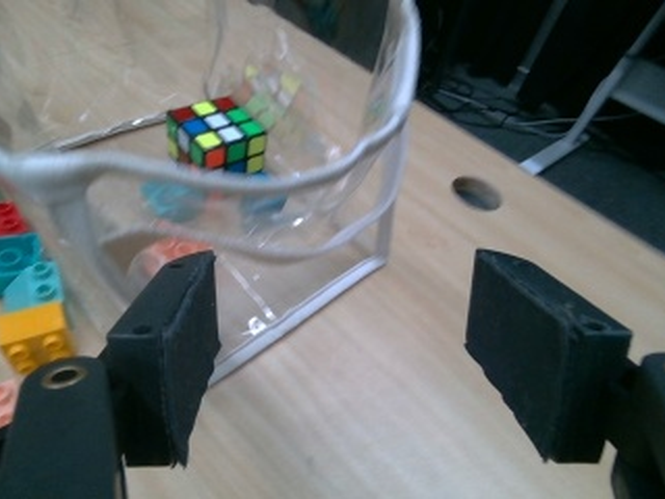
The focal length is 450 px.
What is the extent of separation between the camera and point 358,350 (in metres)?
0.298

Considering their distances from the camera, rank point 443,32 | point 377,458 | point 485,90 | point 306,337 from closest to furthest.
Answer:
point 377,458 < point 306,337 < point 443,32 < point 485,90

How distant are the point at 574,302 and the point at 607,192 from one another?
2015 mm

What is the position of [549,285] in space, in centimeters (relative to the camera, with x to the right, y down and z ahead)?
(3.8, 0.6, 8.2)

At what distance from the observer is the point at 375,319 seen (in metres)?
0.319

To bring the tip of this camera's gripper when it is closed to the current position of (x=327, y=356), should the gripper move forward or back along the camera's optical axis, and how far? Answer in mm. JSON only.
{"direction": "forward", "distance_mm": 177}

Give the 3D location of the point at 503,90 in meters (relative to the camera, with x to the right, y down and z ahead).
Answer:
(0.823, -0.766, 2.226)

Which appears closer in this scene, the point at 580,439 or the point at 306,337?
the point at 580,439

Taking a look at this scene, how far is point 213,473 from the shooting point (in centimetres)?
23.0

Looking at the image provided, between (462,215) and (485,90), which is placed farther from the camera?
(485,90)

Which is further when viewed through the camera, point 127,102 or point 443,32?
point 443,32

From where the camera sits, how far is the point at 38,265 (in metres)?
0.249

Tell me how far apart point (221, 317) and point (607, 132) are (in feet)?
7.218

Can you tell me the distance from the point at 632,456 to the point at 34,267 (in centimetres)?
28.0

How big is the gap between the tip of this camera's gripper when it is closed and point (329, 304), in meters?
0.207

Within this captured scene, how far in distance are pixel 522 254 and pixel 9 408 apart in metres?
0.379

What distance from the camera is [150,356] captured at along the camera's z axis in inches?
2.51

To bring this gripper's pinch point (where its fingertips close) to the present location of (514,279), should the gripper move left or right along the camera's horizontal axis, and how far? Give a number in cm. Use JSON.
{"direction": "right", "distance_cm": 3.1}

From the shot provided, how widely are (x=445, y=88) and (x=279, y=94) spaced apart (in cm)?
195.0

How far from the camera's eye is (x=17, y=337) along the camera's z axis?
21.9 centimetres

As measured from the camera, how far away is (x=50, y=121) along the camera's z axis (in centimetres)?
38.2

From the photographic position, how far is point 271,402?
0.859 feet

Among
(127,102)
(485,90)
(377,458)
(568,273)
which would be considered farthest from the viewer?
(485,90)

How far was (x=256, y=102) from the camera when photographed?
346 mm

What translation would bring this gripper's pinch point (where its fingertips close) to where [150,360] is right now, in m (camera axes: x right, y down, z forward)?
(-0.028, 0.009, -0.049)

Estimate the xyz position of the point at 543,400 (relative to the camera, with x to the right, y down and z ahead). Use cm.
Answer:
(3.4, 2.4, 7.5)

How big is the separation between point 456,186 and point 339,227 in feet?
0.491
